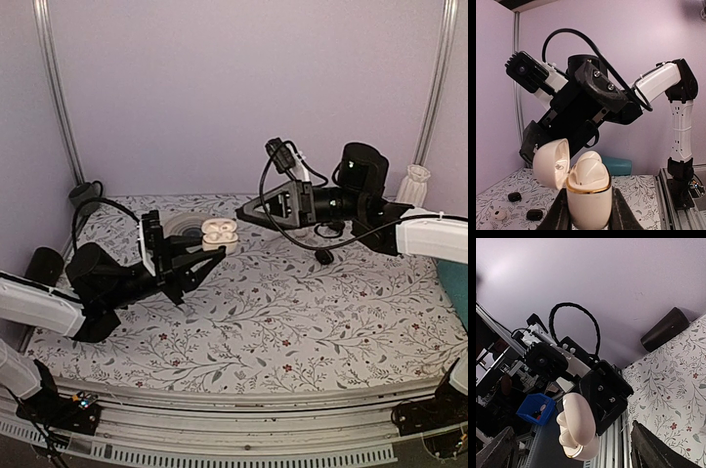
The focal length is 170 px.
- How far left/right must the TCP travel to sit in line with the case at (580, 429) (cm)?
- Right 0.5 cm.
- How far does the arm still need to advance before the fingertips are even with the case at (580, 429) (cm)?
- 1.3 cm.
